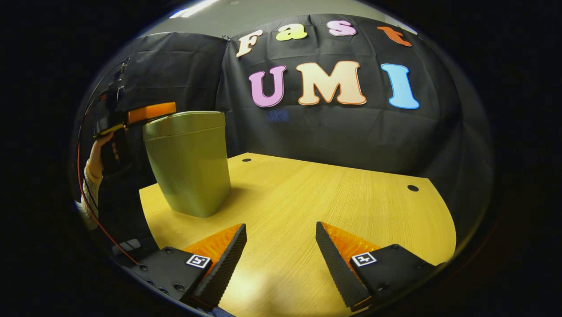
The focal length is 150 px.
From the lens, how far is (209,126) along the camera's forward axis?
0.996ft

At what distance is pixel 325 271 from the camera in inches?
6.34

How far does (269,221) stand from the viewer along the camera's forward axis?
0.311m

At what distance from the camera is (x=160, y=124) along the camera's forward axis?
0.729 feet

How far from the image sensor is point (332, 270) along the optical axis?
0.237 feet

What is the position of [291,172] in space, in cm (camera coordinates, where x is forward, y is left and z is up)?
(62.1, -4.6, -6.4)

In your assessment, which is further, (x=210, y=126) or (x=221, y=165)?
(x=221, y=165)

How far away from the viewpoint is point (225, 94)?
3.283 ft

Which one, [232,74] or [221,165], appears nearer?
[221,165]

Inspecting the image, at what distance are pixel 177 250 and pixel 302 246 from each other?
9.30 inches

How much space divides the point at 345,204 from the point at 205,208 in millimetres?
376

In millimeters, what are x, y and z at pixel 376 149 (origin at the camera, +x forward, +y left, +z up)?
(565, -439, 61)

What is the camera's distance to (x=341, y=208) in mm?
343

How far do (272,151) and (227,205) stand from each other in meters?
0.570

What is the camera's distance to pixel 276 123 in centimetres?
83.0

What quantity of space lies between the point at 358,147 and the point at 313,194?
0.372m

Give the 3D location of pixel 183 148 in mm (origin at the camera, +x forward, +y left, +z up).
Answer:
(247, 196, 30)

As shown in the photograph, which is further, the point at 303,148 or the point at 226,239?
the point at 303,148

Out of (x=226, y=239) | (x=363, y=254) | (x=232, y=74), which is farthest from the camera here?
(x=232, y=74)

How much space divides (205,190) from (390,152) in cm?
72.5

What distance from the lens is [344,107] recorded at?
599mm

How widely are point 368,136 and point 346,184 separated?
293 millimetres

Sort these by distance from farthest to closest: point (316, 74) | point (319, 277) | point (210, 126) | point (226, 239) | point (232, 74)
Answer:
point (232, 74), point (316, 74), point (210, 126), point (319, 277), point (226, 239)
